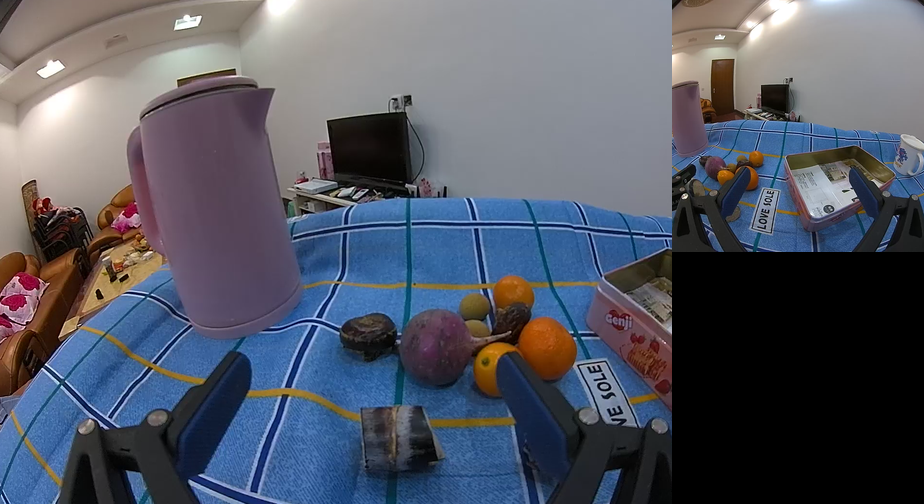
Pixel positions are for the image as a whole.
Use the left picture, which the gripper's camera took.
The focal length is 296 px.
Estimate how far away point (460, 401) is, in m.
0.177
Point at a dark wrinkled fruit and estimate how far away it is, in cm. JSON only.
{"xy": [369, 332], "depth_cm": 21.0}
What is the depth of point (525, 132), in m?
1.178
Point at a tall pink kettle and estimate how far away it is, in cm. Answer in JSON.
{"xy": [212, 235], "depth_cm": 21.9}
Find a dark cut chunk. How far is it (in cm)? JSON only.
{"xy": [399, 438], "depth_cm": 12.7}
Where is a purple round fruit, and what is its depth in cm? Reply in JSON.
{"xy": [435, 347], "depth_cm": 17.5}
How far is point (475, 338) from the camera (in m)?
0.185
